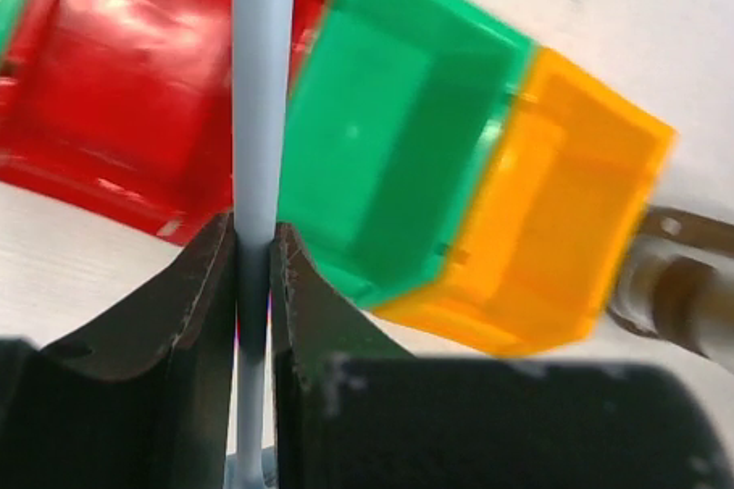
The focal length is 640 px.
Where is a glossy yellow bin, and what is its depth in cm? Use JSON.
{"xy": [521, 288], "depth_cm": 43.2}
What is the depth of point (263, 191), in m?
0.11
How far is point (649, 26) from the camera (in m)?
0.47
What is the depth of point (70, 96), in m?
0.34
